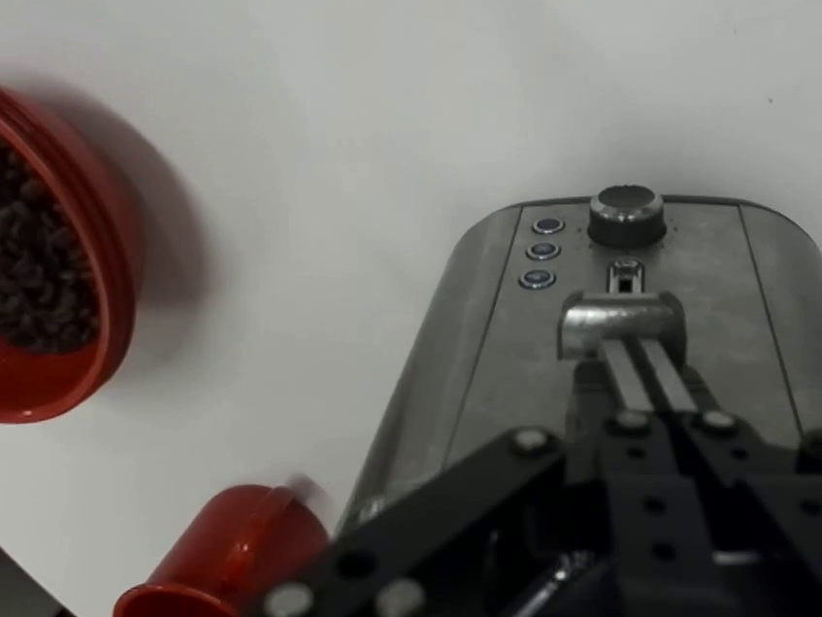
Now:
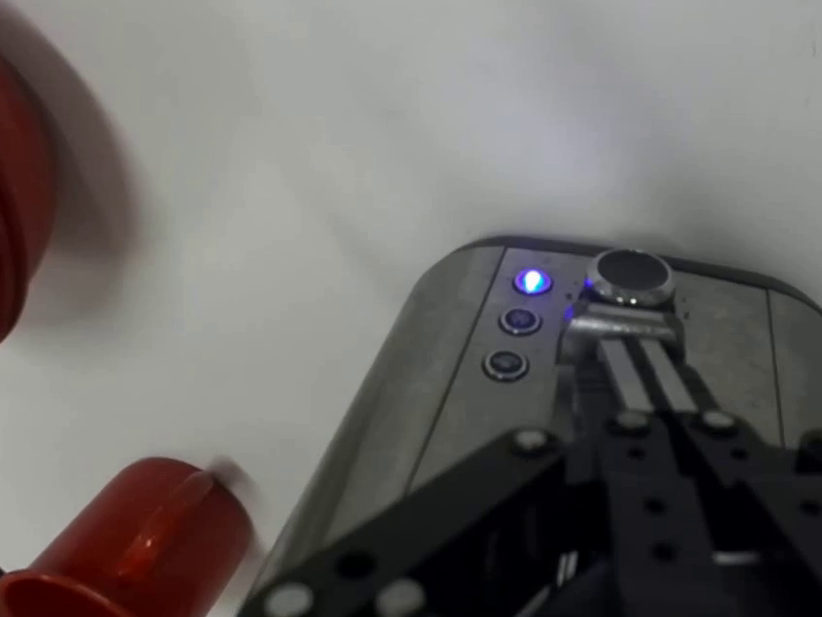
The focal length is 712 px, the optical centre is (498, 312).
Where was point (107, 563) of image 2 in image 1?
[211, 569]
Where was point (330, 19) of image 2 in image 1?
[356, 66]
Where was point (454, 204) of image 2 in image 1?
[473, 200]
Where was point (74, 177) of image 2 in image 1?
[154, 235]
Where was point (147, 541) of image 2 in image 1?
[244, 546]
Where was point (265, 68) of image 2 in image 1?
[308, 114]
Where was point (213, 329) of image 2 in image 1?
[280, 351]
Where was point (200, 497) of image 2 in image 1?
[281, 509]
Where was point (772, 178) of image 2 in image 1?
[725, 130]
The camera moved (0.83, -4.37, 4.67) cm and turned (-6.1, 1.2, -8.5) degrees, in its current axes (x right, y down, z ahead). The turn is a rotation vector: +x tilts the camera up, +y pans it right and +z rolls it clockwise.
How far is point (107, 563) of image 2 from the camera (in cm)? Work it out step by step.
Match in image 1: (211, 569)
Lens distortion: small
Without the rotation = (211, 569) rotated by (6.1, -1.2, 8.5) degrees = (173, 444)
Disparity in y = 444 − 563 = -119 px
Pixels from centre = 444 − 312 = 132 px
Depth = (focal length × move down − pixels from centre × move ahead) ÷ disparity = (712 × (-4.37) − 132 × 4.67) ÷ (-119) = (-3111.44 − 616.44) ÷ (-119) = -3727.88 ÷ (-119) = 31.3 cm
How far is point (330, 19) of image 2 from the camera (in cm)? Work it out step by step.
Match in image 1: (356, 66)
Lens distortion: small
Without the rotation = (356, 66) rotated by (6.1, -1.2, 8.5) degrees = (379, -44)
Disparity in y = -44 − 19 = -63 px
Pixels from centre = -44 − 312 = -356 px
Depth = (focal length × move down − pixels from centre × move ahead) ÷ disparity = (712 × (-4.37) − (-356) × 4.67) ÷ (-63) = (-3111.44 − (-1662.52)) ÷ (-63) = -1448.92 ÷ (-63) = 23.0 cm
